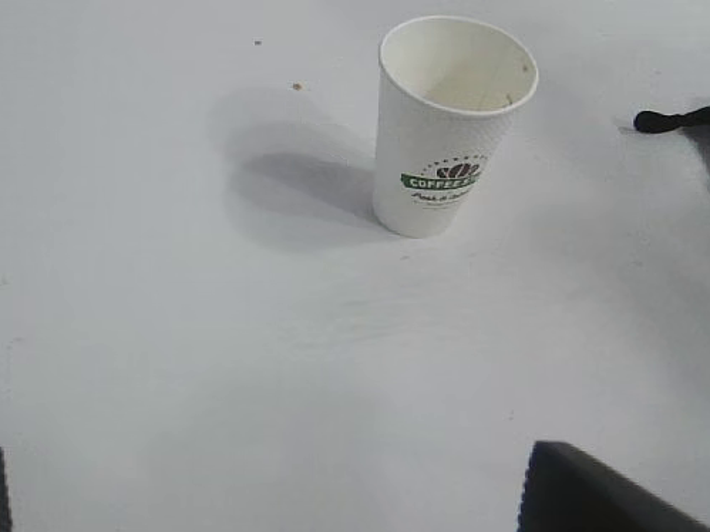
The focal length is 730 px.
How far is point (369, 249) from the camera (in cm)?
47.3
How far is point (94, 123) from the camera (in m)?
0.52
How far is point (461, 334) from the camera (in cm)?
44.0
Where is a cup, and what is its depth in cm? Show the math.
Position in the image: (457, 77)
Endpoints: (379, 124), (507, 130)
Apparent size = sqrt((507 - 379)^2 + (130 - 124)^2) = 128 px
Actual size ≈ 7.1 cm
Distance from the camera = focal length * actual size / apparent size = 730 * 7.1 / 128 = 40.5 cm
